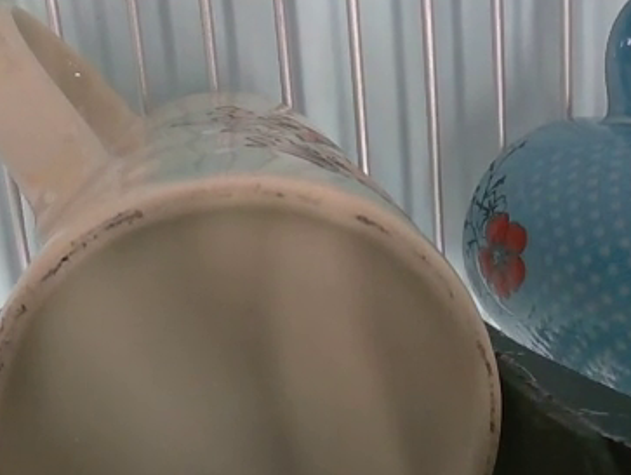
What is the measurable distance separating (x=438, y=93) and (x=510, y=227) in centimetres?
8.3

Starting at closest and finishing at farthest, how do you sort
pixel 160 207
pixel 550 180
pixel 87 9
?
pixel 160 207
pixel 550 180
pixel 87 9

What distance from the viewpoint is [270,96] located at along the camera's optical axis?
10.30 inches

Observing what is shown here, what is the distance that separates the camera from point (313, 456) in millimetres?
97

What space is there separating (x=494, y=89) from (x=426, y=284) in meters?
0.201

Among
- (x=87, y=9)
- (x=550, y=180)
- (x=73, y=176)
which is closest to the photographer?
(x=73, y=176)

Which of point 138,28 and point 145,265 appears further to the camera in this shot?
point 138,28

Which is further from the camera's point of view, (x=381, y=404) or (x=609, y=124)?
(x=609, y=124)

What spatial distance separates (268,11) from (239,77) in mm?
27

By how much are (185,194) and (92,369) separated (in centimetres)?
2.7

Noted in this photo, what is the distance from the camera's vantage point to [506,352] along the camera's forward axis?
11.2cm

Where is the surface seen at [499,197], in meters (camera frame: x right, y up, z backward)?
(0.057, 0.013, -0.218)

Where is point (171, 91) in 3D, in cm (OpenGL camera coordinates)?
(-5.6, 5.6, -25.6)

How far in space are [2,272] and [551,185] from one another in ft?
0.669

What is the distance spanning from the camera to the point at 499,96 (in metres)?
0.275

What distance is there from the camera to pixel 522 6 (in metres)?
0.269

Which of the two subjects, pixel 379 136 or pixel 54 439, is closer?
pixel 54 439

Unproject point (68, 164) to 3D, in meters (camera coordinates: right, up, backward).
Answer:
(-0.044, 0.013, -0.118)

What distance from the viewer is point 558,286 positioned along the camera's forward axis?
186mm

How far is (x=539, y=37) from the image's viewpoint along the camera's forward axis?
27.2cm

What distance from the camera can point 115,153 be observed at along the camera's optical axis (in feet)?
0.405

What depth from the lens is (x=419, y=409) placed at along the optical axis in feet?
0.320

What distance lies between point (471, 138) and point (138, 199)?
0.214 m
